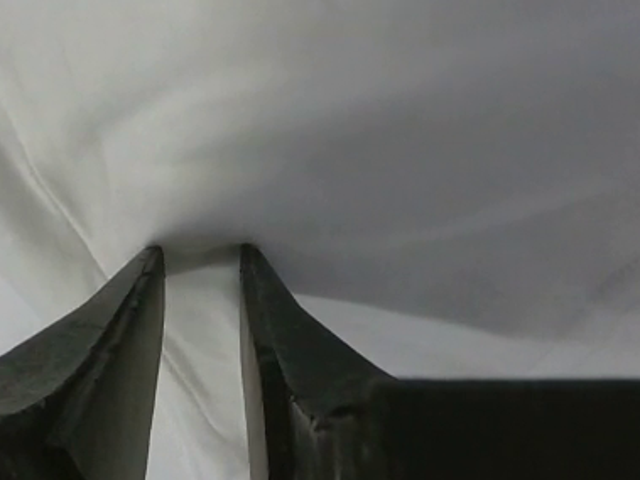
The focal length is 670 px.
From the hand's current position, the white cloth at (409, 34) is to the right.
Along where the gripper points, the separation between its tips and the white cloth is 0.9 cm.
